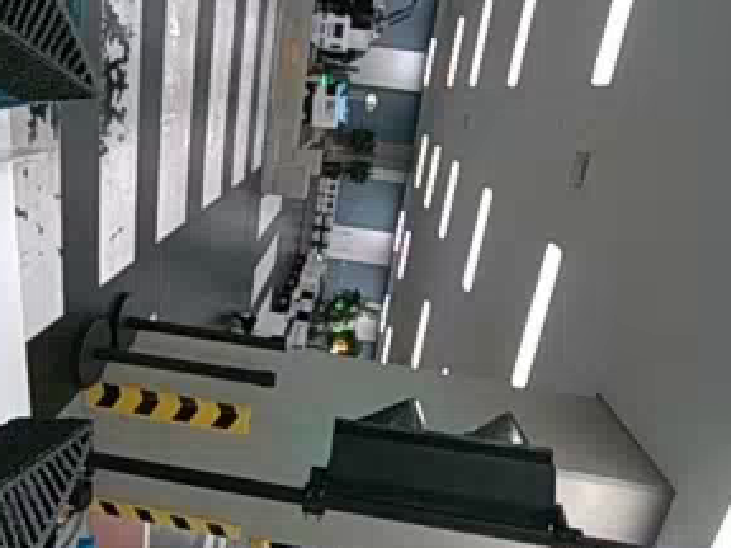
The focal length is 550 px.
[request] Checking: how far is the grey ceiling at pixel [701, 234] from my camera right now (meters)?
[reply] approximately 2.65 m
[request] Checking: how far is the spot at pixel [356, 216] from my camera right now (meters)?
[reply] approximately 15.63 m
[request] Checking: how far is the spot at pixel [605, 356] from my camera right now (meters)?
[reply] approximately 3.35 m
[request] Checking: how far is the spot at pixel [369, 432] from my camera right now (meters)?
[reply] approximately 1.82 m
